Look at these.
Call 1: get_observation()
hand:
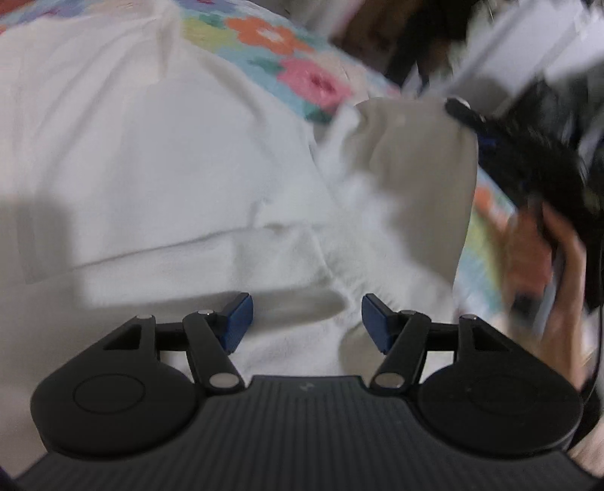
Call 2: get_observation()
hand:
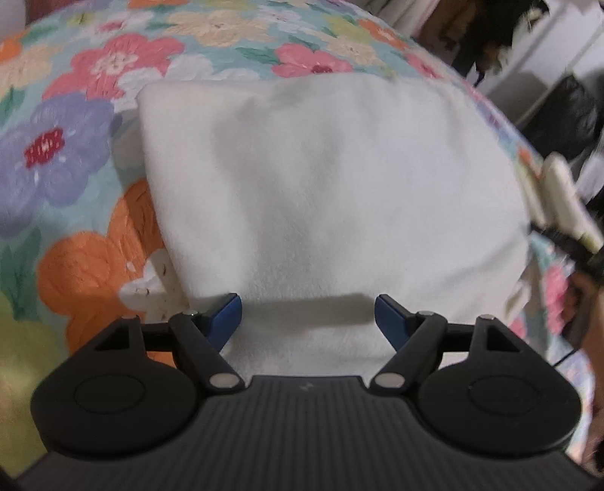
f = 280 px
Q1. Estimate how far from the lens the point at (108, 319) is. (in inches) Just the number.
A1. 5.3

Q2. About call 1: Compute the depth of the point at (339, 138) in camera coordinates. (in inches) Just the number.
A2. 11.0

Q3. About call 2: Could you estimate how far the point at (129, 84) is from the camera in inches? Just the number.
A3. 8.7

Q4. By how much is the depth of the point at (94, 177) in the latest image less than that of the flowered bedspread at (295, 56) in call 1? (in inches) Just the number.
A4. 9.7

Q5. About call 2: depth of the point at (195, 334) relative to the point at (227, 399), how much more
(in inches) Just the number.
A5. 1.1

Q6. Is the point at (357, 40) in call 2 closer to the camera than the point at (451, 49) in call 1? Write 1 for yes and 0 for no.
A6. 1

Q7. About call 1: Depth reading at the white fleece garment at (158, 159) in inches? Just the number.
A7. 7.0

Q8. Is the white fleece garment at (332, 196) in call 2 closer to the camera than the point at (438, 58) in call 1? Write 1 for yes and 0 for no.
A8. 1

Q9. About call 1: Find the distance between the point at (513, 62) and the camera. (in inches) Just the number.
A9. 29.8

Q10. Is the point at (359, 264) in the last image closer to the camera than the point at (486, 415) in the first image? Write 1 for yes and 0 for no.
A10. 0

